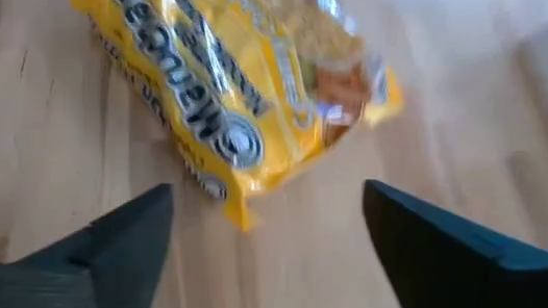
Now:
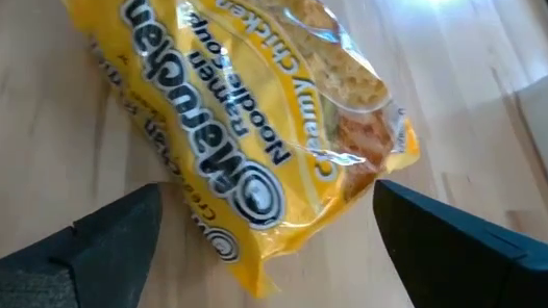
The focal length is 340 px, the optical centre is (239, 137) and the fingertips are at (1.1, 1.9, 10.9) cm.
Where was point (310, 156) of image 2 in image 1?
[288, 108]
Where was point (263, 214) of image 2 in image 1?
[243, 159]
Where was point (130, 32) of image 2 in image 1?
[121, 10]
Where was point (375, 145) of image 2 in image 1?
[353, 95]
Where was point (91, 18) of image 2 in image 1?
[86, 0]
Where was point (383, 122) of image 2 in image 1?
[361, 74]
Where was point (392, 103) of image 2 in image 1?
[371, 57]
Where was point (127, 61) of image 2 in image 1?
[121, 36]
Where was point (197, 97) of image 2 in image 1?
[182, 62]
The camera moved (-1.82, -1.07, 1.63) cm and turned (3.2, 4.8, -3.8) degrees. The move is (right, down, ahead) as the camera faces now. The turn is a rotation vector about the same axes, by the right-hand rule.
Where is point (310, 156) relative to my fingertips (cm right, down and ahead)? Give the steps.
Same point in image 1: (288, 108)
Lens distortion: small
Corrected for the turn = (288, 108) rotated by (-3.2, -4.8, 3.8) degrees = (260, 130)
Disparity in x = 260 - 310 = -50 px
Pixels from centre = 260 - 239 = 21 px
Depth = (focal length * move right - pixels from centre * move ahead) / disparity = (340 * (-1.82) - 21 * 1.63) / (-50) = (-618.8 - 34.23) / (-50) = -653.03 / (-50) = 13.1 cm
Right of the camera = (x - centre x) * depth / focal length = (310 - 239) * 13.1 / 340 = 2.7 cm
Down from the camera = (y - centre y) * depth / focal length = (156 - 137) * 13.1 / 340 = 0.7 cm
From the fingertips = (right, down, depth) - fingertips = (2.7, 0.7, 13.1) - (1.1, 1.9, 10.9) = (1.6, -1.2, 2.2) cm
If I closed now, would that point be between the fingertips? no
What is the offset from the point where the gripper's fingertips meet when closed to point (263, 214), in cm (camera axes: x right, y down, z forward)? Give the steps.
Same point in image 1: (243, 159)
Lens distortion: small
Corrected for the turn = (243, 159) rotated by (-3.2, -4.8, 3.8) degrees = (212, 178)
Disparity in x = 212 - 263 = -51 px
Pixels from centre = 212 - 239 = -27 px
Depth = (focal length * move right - pixels from centre * move ahead) / disparity = (340 * (-1.82) - (-27) * 1.63) / (-51) = (-618.8 - (-44.01)) / (-51) = -574.79 / (-51) = 11.3 cm
Right of the camera = (x - centre x) * depth / focal length = (263 - 239) * 11.3 / 340 = 0.8 cm
Down from the camera = (y - centre y) * depth / focal length = (214 - 137) * 11.3 / 340 = 2.6 cm
From the fingertips = (right, down, depth) - fingertips = (0.8, 2.6, 11.3) - (1.1, 1.9, 10.9) = (-0.3, 0.7, 0.4) cm
If I closed now, would that point be between the fingertips? yes
